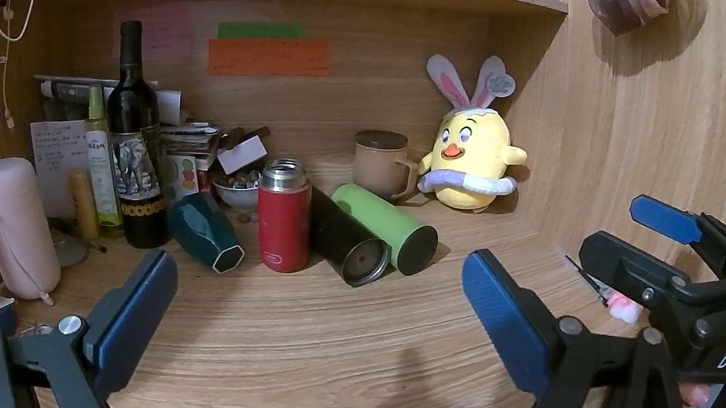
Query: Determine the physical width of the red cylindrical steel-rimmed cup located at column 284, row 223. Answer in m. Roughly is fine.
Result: Something like 0.06 m.
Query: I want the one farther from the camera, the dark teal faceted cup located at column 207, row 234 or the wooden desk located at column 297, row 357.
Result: My answer is the dark teal faceted cup.
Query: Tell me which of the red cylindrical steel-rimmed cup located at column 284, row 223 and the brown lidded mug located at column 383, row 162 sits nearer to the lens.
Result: The red cylindrical steel-rimmed cup, I think.
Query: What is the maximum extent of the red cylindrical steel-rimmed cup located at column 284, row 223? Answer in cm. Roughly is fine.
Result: 14 cm.
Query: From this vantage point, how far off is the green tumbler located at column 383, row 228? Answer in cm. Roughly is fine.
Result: Looks like 41 cm.
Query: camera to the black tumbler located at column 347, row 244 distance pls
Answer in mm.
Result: The camera is 363 mm from the black tumbler located at column 347, row 244.
